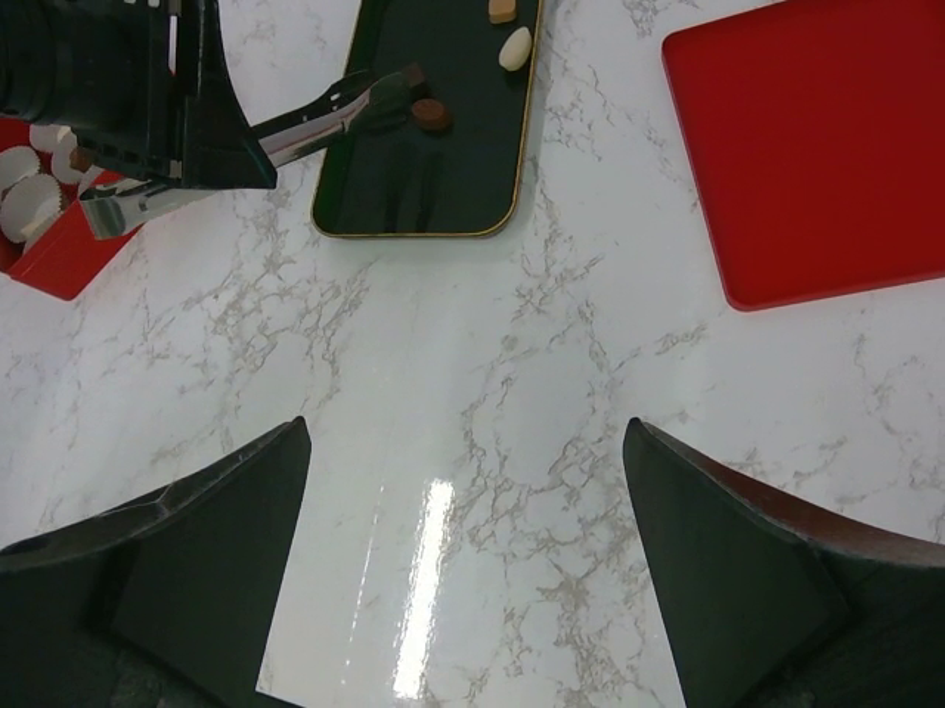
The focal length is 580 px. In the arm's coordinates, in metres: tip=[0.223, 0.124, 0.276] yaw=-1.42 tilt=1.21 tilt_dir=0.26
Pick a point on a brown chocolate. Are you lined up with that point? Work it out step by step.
Brown chocolate: at (431, 114)
Going straight down, the gripper lands at: (575, 505)
Gap right in the picture ≈ -0.098 m
Gap up in the picture ≈ 0.333 m
Picture right, in the arm's axes = (cos(yaw), sin(yaw)) = (cos(-1.42), sin(-1.42)) = (0.150, -0.989)
Picture up, in the arm's axes = (-sin(yaw), cos(yaw)) = (0.989, 0.150)
Move = gap right × picture right + gap up × picture up = -0.098 × (0.150, -0.989) + 0.333 × (0.989, 0.150) = (0.315, 0.147) m
New position = tip + move = (0.223, 0.124) + (0.315, 0.147) = (0.538, 0.271) m
Distance to move = √(0.315² + 0.147²) = 0.348 m
Lined up (within 0.02 m)? 0.348 ≥ 0.02, so no
